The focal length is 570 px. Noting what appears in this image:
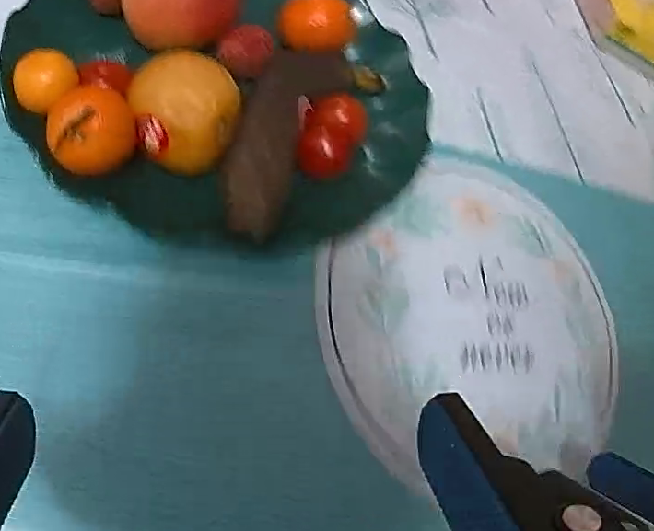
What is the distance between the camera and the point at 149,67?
23.4cm

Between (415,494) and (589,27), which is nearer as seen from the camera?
(415,494)

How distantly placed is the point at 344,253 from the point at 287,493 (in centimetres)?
12.1

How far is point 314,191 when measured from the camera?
0.28m

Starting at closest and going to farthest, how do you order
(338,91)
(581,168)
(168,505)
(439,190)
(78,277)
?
(168,505) → (78,277) → (338,91) → (439,190) → (581,168)

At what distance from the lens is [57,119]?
211 mm

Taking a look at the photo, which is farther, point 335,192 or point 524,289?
point 524,289

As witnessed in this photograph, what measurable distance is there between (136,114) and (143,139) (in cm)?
1.2

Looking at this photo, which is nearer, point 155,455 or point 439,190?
point 155,455

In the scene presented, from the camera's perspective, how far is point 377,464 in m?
0.24

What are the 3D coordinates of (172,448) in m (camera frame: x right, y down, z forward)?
(-0.060, 0.074, 0.213)

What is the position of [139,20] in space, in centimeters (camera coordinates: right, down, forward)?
(-9.5, -13.1, 26.8)

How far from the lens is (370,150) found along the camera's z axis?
0.31 metres

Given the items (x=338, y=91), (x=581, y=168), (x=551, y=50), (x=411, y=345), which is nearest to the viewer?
(x=411, y=345)

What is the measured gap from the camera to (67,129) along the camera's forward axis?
0.21m

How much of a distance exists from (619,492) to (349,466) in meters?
0.13

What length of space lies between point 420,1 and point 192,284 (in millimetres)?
324

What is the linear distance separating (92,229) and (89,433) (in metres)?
0.09

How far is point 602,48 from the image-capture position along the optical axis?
52.1 cm

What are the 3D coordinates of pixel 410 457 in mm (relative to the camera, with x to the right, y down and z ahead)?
(40, 87, 248)

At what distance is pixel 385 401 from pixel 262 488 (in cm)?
7.0

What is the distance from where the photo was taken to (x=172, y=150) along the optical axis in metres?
0.24

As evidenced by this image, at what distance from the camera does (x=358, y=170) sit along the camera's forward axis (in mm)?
296
